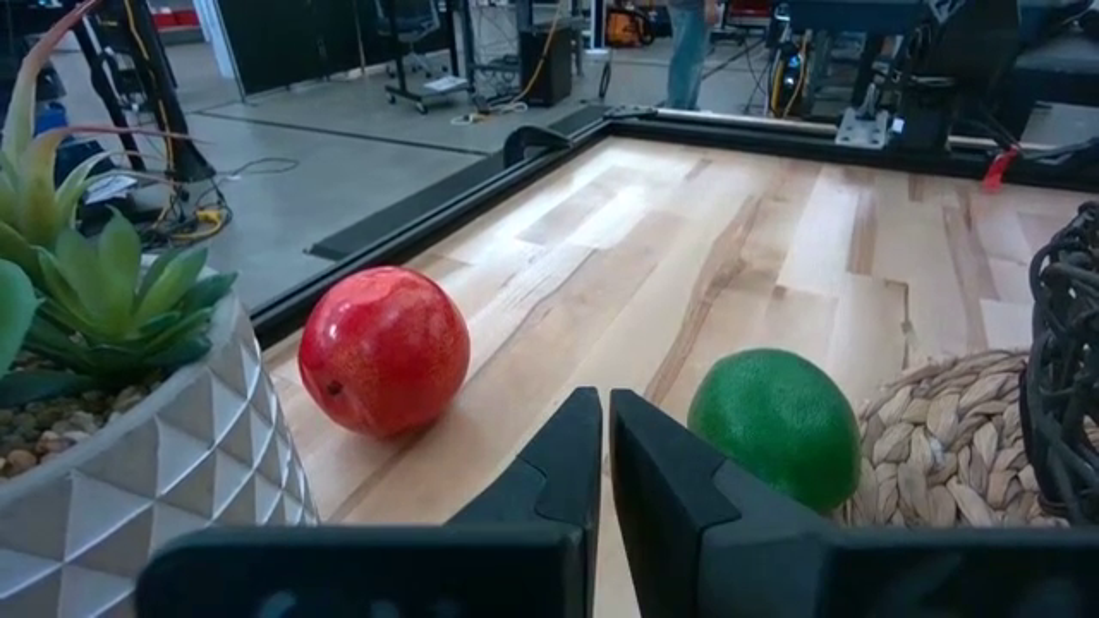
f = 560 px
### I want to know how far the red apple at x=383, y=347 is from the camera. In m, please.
~0.248m

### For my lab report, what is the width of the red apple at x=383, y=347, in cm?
~8.1cm

